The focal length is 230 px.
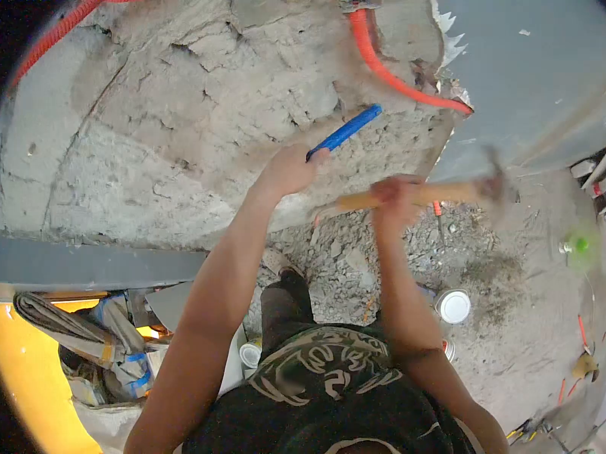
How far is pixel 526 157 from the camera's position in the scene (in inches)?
36.10

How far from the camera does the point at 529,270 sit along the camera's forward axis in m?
0.98

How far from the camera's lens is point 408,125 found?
55.7cm

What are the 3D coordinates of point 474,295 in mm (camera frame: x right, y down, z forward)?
(1044, 415, 1102)

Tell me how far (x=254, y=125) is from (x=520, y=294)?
1.74 meters

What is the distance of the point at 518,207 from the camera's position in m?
1.05

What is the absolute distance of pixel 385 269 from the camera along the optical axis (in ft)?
1.20

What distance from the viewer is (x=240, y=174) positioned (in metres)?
0.68

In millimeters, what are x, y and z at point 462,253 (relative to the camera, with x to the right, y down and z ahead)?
(939, 149, 1139)

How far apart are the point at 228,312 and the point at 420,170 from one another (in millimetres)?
913

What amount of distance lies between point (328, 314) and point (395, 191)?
3.930ft

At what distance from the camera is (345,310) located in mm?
1343

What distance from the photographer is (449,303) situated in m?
0.98

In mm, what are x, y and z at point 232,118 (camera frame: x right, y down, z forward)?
(-148, -219, 423)

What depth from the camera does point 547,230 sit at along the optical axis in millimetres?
969

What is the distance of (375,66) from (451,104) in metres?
0.25
